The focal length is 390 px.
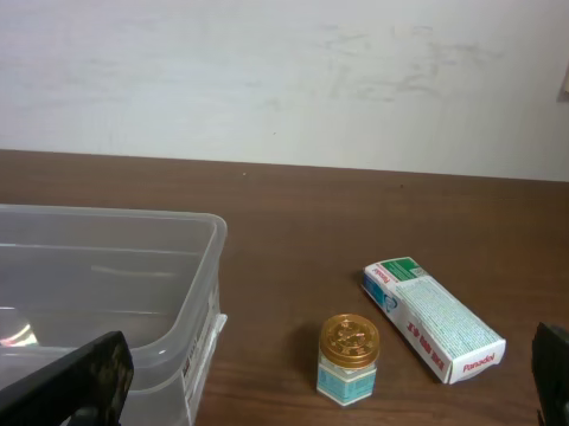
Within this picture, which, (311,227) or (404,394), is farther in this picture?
(311,227)

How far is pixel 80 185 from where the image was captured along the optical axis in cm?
55.8

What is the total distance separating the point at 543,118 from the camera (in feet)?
1.775

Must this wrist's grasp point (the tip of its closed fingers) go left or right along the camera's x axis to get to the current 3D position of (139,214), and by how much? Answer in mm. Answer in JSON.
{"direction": "left", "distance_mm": 112}

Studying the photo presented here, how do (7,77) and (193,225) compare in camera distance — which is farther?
(7,77)

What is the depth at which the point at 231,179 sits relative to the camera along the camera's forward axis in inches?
22.80

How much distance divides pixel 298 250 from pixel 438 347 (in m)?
0.191

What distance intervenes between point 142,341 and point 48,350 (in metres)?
0.136

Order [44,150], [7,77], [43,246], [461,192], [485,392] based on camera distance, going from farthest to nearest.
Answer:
1. [44,150]
2. [7,77]
3. [461,192]
4. [43,246]
5. [485,392]

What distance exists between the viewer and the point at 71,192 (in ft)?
1.770

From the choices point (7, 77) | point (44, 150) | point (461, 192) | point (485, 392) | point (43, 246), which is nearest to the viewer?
point (485, 392)

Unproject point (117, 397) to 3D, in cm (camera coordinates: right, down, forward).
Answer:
(-3.6, 4.1, 8.7)

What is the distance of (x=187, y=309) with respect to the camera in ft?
0.690

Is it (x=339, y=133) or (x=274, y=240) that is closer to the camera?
(x=274, y=240)

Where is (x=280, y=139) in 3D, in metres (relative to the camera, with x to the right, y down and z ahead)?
(-0.005, -0.117, 0.609)

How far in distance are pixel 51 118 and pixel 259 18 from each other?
14.60 inches

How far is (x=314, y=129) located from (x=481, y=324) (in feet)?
1.291

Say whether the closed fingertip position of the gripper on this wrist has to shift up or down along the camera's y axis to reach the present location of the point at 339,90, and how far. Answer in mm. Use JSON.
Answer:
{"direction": "up", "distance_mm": 214}

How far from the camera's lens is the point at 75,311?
1.124 ft

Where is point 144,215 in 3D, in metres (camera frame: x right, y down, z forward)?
(-0.101, 0.002, 0.289)

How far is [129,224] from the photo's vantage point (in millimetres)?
292

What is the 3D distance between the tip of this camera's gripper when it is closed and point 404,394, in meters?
0.214

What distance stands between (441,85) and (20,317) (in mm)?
559

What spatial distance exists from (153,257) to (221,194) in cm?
23.9

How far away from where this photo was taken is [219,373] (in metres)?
0.289

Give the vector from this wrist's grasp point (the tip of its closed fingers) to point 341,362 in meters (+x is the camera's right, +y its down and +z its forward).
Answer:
(0.029, 0.060, 0.146)

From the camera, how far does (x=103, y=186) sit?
555 mm
